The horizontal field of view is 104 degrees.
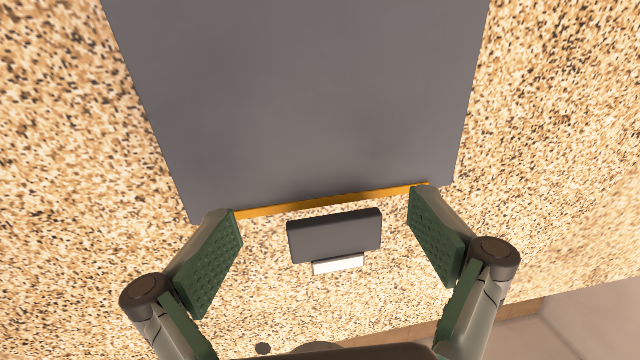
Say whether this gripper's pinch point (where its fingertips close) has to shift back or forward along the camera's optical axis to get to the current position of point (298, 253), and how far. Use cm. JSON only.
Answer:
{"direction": "forward", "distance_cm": 2.2}

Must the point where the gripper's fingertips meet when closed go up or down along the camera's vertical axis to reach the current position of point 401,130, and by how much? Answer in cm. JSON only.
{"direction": "up", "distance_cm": 4.8}

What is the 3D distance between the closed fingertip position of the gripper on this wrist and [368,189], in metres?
0.049

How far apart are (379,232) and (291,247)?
5.6cm

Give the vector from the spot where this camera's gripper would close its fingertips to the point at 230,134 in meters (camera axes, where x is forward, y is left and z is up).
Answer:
(0.001, 0.048, 0.043)

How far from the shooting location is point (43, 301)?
0.763 ft

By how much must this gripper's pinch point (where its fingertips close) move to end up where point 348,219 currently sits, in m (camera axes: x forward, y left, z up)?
(0.017, -0.018, -0.006)

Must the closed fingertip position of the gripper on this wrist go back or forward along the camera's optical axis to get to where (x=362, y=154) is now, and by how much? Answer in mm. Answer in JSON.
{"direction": "forward", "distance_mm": 20}

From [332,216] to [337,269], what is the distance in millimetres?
38

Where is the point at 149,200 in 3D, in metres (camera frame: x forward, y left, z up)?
(0.203, 0.138, -0.017)

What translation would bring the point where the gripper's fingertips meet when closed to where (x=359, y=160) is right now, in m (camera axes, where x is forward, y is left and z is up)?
(0.022, -0.025, 0.031)

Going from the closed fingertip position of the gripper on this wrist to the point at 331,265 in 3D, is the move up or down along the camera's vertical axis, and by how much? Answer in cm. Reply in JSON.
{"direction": "down", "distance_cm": 3.7}

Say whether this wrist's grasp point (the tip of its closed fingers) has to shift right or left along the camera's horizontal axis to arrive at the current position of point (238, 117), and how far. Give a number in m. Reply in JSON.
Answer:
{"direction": "left", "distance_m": 0.043}

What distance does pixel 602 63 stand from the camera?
8.35 inches

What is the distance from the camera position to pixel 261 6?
0.112 m

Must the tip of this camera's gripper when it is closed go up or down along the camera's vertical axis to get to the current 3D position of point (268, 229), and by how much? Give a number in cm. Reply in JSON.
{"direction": "down", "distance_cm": 2.8}

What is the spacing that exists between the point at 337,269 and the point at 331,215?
3.8 cm

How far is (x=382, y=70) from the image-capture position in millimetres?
134

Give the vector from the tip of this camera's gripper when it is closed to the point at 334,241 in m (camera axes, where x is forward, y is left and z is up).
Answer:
(0.022, -0.010, -0.020)

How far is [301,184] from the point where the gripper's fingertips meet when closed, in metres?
0.030
